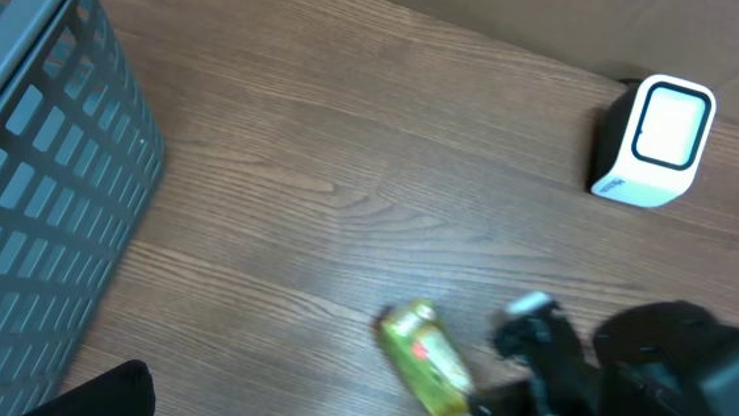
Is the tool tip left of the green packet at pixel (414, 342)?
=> Yes.
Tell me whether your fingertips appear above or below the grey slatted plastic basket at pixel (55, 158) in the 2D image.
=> Below.
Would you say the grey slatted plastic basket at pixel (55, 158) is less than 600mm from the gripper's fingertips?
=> Yes.
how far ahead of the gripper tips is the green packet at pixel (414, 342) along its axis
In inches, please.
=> 9.7in.
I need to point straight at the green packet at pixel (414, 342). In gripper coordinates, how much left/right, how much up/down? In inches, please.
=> 1.7in right, 7.7in down.
